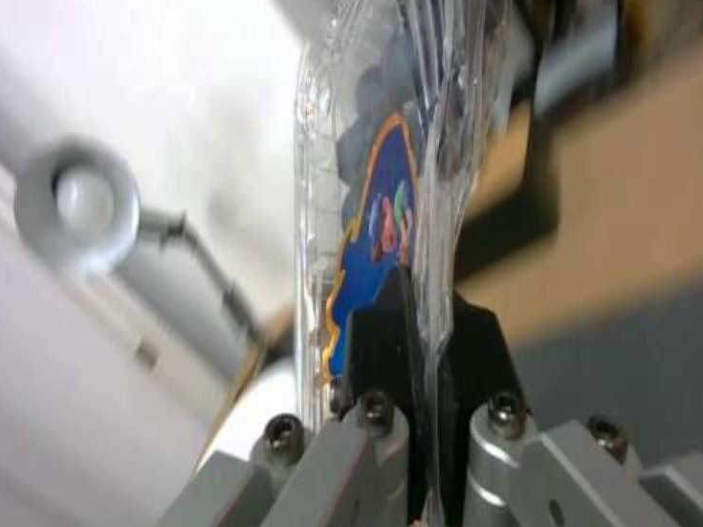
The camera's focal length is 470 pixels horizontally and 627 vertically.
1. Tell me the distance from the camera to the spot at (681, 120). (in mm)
492 mm.
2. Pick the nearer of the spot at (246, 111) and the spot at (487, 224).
The spot at (487, 224).
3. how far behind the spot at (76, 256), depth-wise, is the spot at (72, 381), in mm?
383 mm.
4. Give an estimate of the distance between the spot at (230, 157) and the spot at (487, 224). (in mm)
483 mm.
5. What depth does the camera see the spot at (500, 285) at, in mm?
553 mm.
